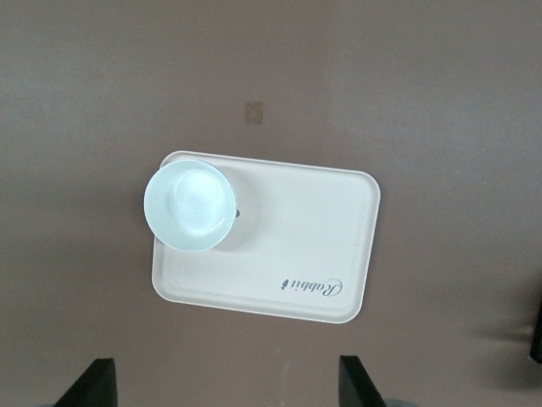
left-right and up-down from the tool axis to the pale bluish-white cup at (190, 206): left: 78 mm; up: 50 mm
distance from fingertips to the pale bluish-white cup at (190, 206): 378 mm
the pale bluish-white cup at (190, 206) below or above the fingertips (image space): above
